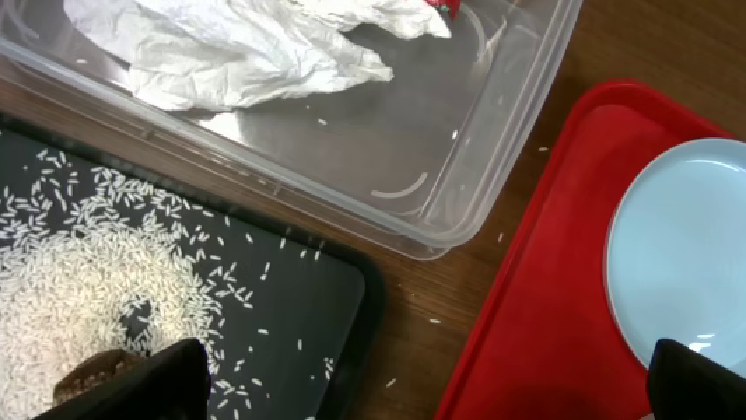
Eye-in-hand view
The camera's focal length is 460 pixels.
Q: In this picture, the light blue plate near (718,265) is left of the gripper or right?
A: right
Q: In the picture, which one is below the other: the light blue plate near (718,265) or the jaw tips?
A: the jaw tips
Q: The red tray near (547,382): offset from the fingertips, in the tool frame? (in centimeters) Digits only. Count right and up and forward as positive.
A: [7.9, -17.5, 15.3]
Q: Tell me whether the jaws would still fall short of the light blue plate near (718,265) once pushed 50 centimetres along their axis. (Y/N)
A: N
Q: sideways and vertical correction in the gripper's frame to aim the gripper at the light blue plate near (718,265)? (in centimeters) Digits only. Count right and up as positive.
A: [21.5, -11.9]
